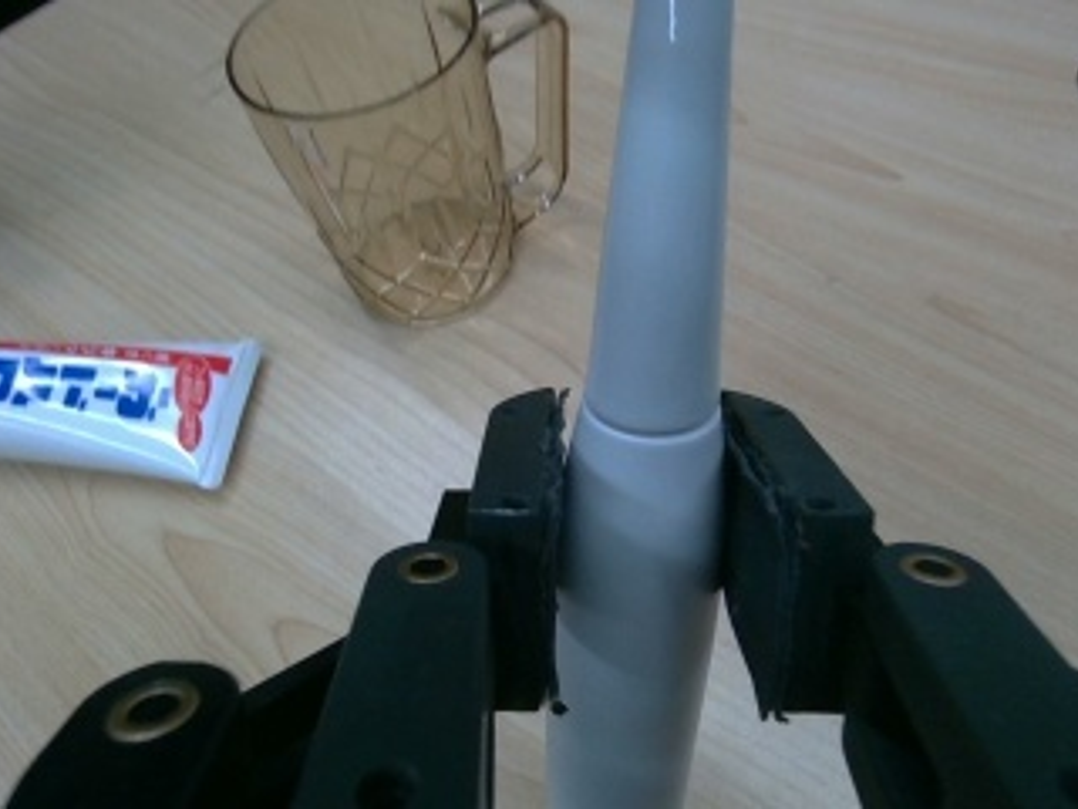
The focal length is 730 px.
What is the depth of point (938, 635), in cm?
6.1
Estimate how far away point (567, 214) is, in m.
0.306
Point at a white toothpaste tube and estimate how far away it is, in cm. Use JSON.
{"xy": [92, 406], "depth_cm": 25.3}
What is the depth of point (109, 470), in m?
0.256
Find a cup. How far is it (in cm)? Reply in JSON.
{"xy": [355, 72], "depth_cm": 25.2}
